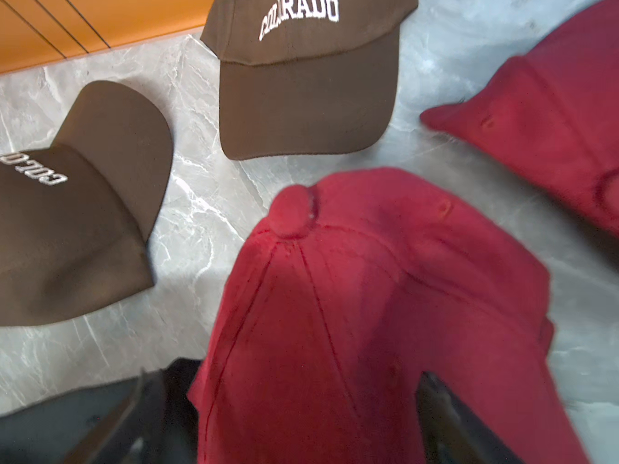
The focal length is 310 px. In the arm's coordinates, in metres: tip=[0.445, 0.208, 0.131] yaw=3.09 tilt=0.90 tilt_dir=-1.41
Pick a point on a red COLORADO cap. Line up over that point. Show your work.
Red COLORADO cap: at (608, 114)
Spot straight below the gripper: (290, 389)
Error right in the image ≈ 0.118 m
Error up in the image ≈ 0.086 m
Image right, in the arm's axes = (cos(yaw), sin(yaw)) = (cos(3.09), sin(3.09)) = (-0.999, 0.052)
Image up, in the arm's axes = (-sin(yaw), cos(yaw)) = (-0.052, -0.999)
Move = error right · image right + error up · image up = 0.118 · (-0.999, 0.052) + 0.086 · (-0.052, -0.999) = (-0.122, -0.080) m
Goal = tip + move = (0.445, 0.208) + (-0.122, -0.080) = (0.323, 0.128) m
Length of the move = √((-0.122)² + (-0.080)²) = 0.146 m
Already lined up (within 0.02 m)? 0.146 ≥ 0.02, so no
